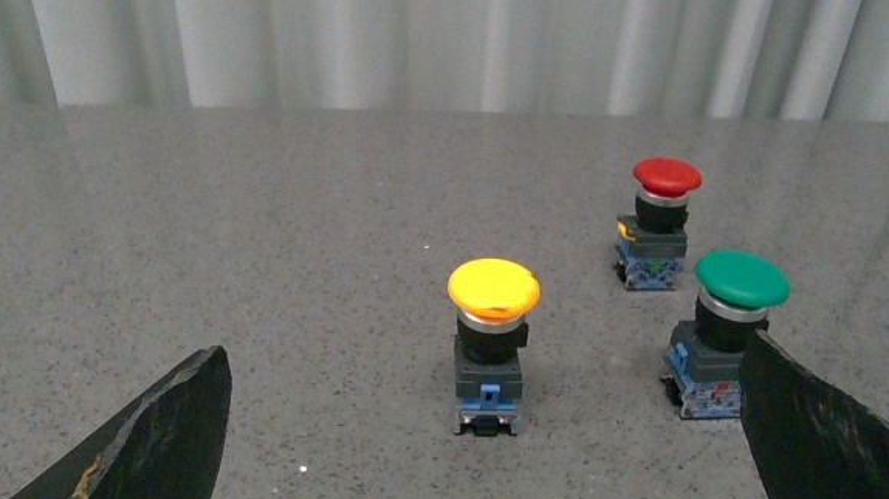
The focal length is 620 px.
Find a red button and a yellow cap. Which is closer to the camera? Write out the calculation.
Red button: at (663, 175), depth ≈ 35.5 cm
Yellow cap: at (496, 290), depth ≈ 25.5 cm
Comparison: 25.5 < 35.5
Closer: yellow cap
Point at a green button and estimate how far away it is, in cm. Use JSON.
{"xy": [744, 279], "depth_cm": 26.9}
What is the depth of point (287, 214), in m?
0.473
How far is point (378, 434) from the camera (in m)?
0.284
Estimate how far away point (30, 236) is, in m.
0.439
